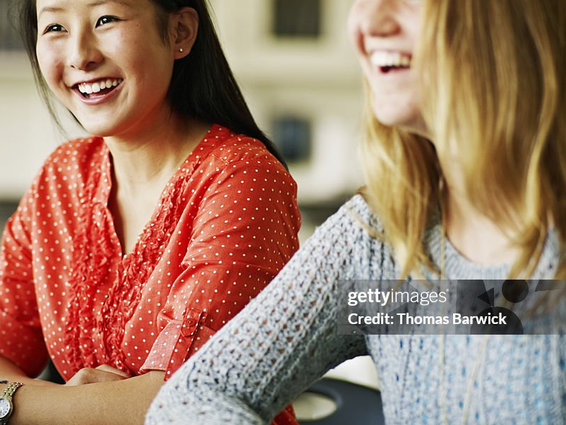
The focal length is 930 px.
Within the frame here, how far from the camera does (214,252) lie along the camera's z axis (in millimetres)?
1271

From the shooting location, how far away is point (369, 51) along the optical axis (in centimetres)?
95

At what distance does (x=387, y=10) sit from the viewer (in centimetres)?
92

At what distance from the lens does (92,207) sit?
5.02 ft

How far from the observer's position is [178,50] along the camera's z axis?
59.2 inches

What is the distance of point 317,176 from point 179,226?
10.4 feet

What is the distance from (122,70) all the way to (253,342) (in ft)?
1.97

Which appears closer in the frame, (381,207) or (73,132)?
(381,207)

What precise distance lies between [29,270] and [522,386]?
0.95 metres

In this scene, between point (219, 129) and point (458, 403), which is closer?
point (458, 403)

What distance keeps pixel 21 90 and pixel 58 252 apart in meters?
3.10

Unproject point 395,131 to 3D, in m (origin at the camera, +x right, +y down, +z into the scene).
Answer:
(0.12, -0.09, 1.02)

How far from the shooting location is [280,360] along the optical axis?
0.99 metres

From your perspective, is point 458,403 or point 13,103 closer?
point 458,403

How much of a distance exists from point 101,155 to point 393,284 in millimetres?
758

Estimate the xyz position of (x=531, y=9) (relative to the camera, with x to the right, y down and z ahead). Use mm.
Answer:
(229, -188, 863)

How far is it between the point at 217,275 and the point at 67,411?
10.3 inches

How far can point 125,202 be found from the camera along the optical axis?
1.52 m

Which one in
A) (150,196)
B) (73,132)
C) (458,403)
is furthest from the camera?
(73,132)

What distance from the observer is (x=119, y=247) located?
146cm

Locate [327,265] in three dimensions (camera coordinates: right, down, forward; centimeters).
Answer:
(5, 6, 101)

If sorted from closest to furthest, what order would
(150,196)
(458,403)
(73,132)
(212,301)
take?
(458,403) → (212,301) → (150,196) → (73,132)

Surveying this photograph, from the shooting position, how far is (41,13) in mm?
1425
